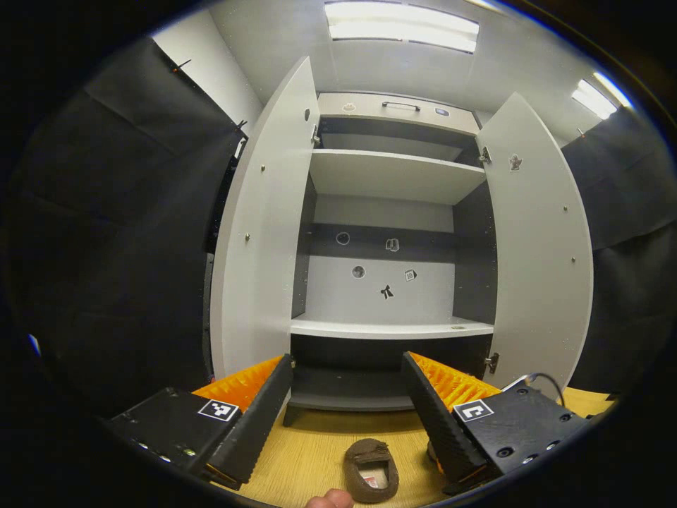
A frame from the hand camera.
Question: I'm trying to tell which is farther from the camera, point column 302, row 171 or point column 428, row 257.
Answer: point column 428, row 257

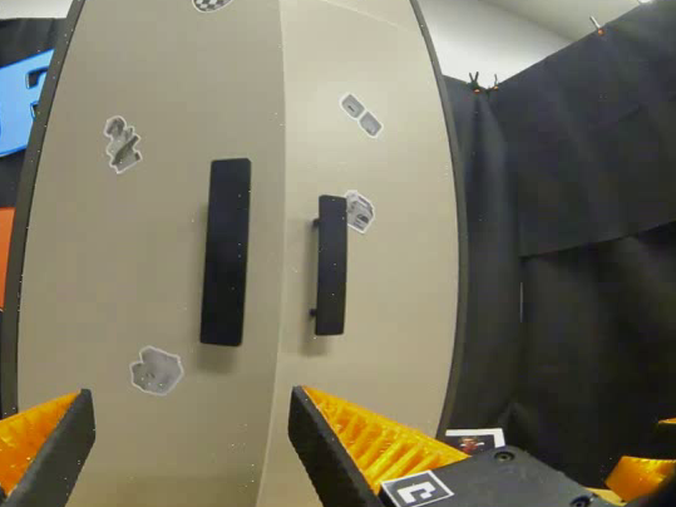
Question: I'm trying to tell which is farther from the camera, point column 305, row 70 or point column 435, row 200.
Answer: point column 435, row 200

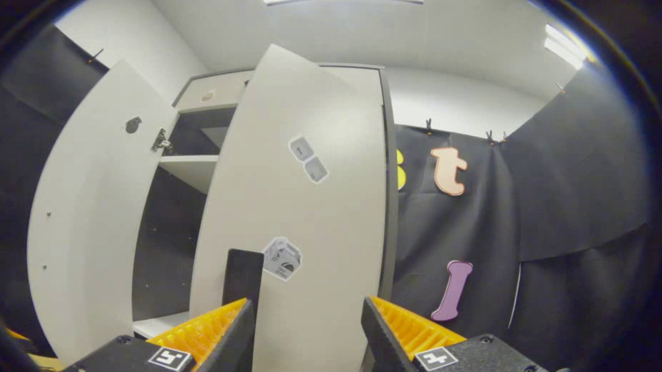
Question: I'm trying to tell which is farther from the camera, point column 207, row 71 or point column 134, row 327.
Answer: point column 207, row 71

